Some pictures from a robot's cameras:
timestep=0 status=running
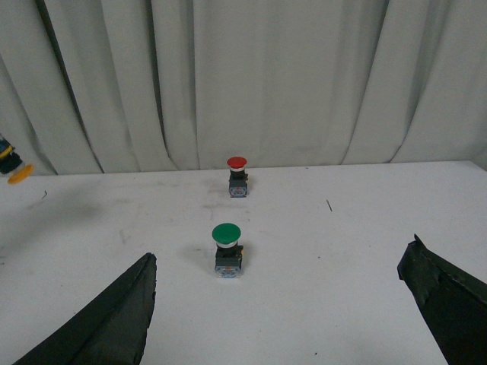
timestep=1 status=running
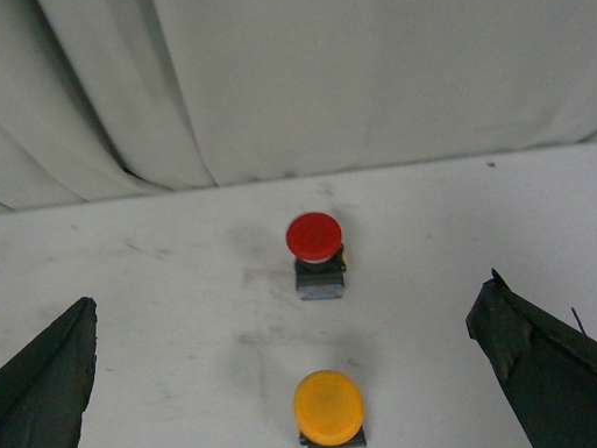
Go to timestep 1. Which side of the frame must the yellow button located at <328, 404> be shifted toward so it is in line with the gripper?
left
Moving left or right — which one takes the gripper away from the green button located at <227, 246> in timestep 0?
right
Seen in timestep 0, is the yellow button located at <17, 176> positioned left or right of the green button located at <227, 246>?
left
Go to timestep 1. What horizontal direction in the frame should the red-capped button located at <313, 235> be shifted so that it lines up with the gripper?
left
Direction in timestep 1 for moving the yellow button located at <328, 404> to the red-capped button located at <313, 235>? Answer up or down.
up
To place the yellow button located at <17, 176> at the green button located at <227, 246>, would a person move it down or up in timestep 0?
down
